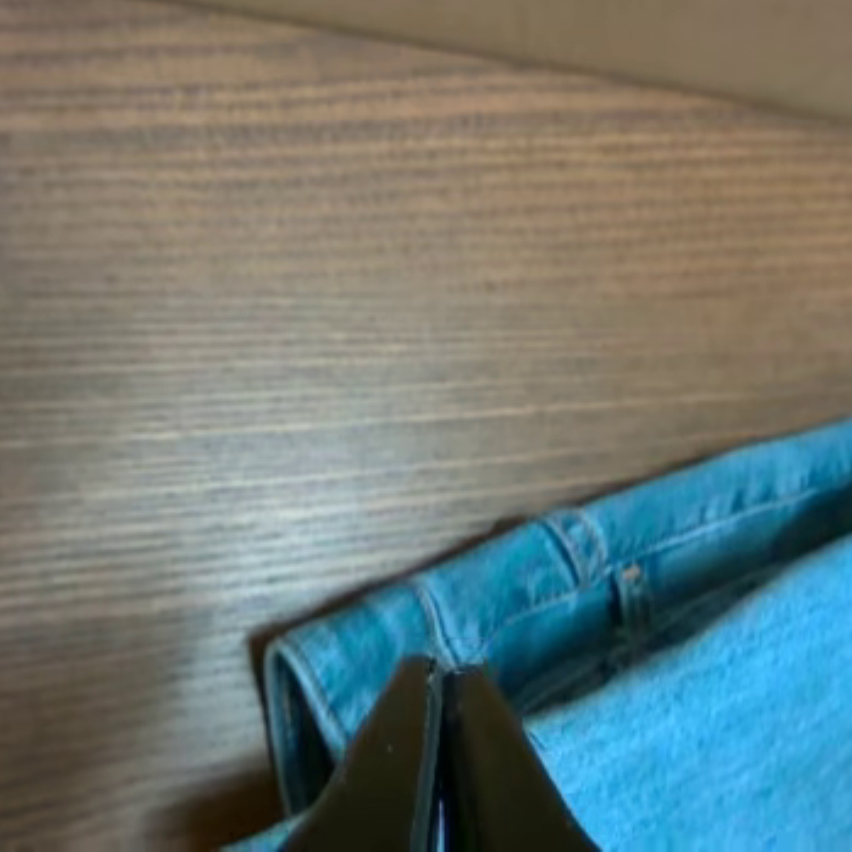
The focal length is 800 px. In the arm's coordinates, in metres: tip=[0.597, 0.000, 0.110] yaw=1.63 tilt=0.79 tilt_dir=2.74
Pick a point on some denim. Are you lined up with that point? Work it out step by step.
Denim: at (772, 635)
Spot straight below the gripper: (253, 645)
Offset right in the image ≈ 0.143 m
Offset up in the image ≈ 0.003 m
Image right, in the arm's axes = (cos(yaw), sin(yaw)) = (cos(1.63), sin(1.63)) = (-0.059, 0.998)
Image up, in the arm's axes = (-sin(yaw), cos(yaw)) = (-0.998, -0.059)
Move = offset right × image right + offset up × image up = 0.143 × (-0.059, 0.998) + 0.003 × (-0.998, -0.059) = (-0.011, 0.143) m
Goal = tip + move = (0.597, 0.000) + (-0.011, 0.143) = (0.586, 0.143) m
Distance to move = √((-0.011)² + 0.143²) = 0.143 m
Lined up (within 0.02 m)? 0.143 ≥ 0.02, so no
